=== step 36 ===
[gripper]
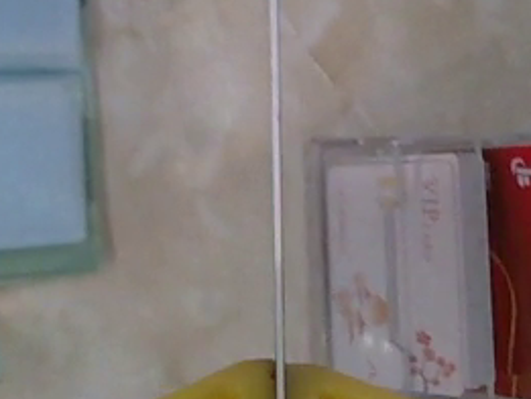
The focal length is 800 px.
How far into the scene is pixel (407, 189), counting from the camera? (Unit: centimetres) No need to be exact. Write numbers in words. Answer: thirty-one centimetres
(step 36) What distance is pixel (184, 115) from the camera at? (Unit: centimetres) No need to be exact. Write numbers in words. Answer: thirty-two centimetres
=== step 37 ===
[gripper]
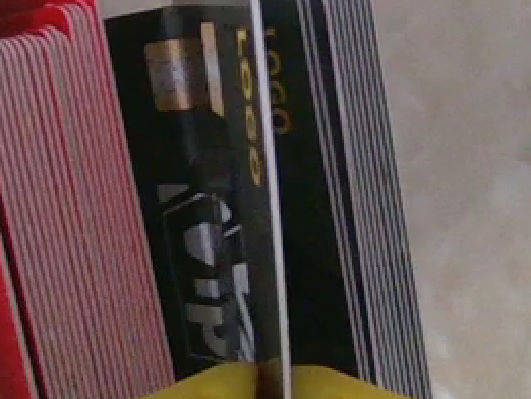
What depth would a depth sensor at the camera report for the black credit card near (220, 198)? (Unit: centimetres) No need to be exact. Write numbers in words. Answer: twelve centimetres
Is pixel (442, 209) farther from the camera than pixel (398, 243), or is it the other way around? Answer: pixel (442, 209)
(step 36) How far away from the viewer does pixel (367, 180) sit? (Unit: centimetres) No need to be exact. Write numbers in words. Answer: thirty-two centimetres
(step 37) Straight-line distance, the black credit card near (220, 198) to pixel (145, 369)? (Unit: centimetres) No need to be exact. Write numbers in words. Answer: three centimetres
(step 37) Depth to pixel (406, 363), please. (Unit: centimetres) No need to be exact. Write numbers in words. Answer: twelve centimetres
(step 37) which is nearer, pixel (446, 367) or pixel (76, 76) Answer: pixel (76, 76)
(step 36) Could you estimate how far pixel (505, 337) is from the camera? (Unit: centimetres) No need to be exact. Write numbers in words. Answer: thirty-one centimetres
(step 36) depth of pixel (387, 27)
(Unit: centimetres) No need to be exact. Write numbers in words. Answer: thirty-five centimetres
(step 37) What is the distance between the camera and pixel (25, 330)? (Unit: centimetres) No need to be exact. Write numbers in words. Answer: eleven centimetres
